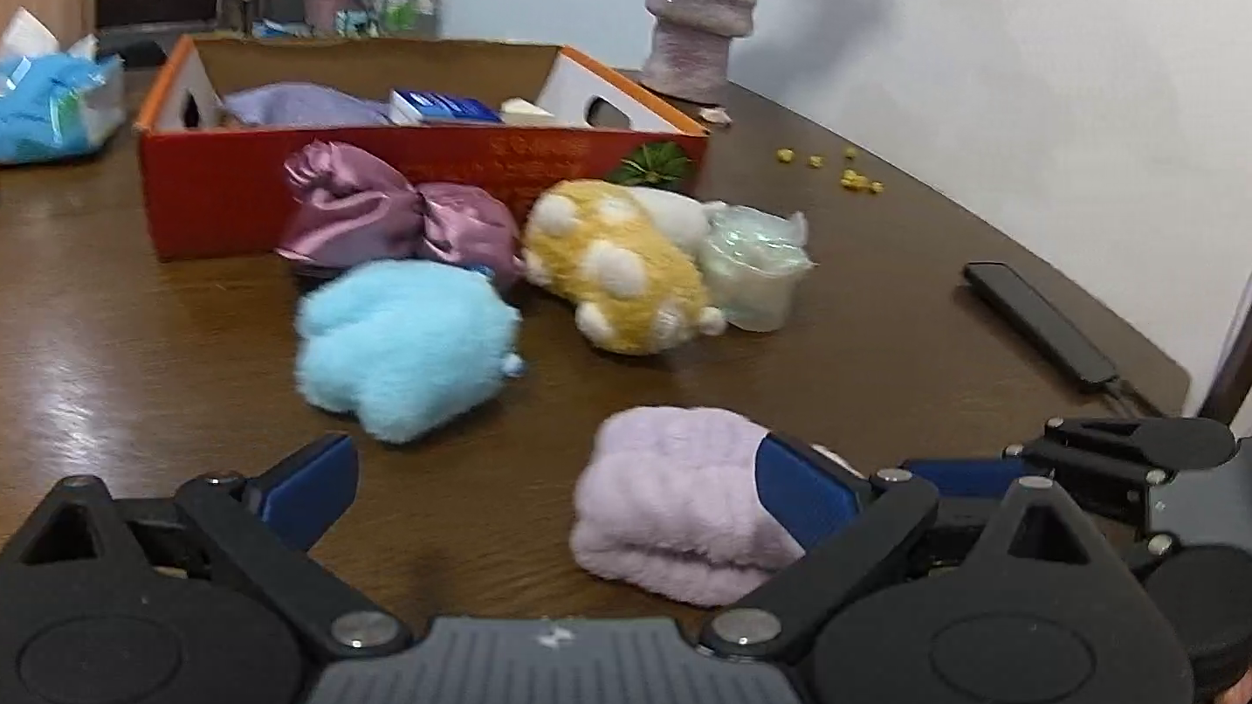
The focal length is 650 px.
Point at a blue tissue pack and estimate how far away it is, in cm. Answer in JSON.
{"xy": [29, 110], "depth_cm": 32.7}
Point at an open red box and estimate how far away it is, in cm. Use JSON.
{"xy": [214, 197], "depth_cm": 28.6}
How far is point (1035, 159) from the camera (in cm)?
57.1
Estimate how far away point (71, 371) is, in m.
0.21
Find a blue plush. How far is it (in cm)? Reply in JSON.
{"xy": [406, 346], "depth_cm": 22.7}
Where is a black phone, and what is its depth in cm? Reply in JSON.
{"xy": [1035, 324], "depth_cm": 39.2}
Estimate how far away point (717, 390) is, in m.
0.29
